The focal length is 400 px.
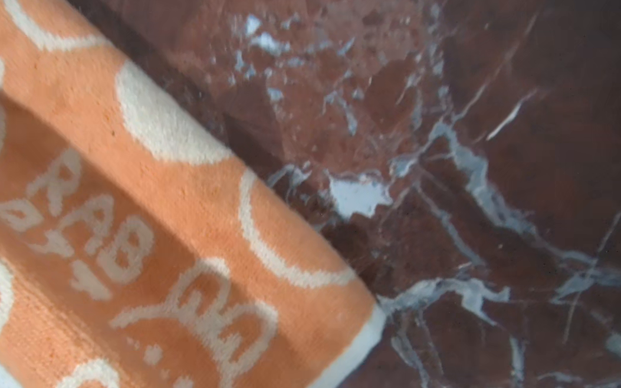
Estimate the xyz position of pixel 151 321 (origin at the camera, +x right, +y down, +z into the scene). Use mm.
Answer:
(-55, 41, 126)

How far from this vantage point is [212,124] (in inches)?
6.08

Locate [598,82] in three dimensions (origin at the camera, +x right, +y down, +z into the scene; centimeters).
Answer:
(8.9, -3.1, 15.9)

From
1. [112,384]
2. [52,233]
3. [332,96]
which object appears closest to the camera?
[112,384]

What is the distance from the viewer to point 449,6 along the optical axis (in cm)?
15.9

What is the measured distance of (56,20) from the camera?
14.0 centimetres

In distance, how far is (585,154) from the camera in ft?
0.52

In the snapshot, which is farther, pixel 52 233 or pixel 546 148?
pixel 546 148

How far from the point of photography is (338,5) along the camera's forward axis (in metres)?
0.16

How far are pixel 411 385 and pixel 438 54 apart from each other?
0.11 meters

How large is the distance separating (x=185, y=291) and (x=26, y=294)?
51mm

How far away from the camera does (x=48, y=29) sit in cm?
13.9

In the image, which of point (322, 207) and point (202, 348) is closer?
point (202, 348)

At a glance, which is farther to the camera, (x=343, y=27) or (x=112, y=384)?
(x=343, y=27)

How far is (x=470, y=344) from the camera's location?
15.2 cm

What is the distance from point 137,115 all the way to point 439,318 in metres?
0.13

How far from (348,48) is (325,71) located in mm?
11

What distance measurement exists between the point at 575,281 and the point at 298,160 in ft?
0.33

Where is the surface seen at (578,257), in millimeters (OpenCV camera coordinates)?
(86, 22, 155)

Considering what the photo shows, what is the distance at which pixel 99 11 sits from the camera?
0.16 metres

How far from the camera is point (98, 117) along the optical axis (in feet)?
0.45

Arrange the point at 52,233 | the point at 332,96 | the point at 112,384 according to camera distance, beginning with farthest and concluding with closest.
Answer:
the point at 332,96, the point at 52,233, the point at 112,384
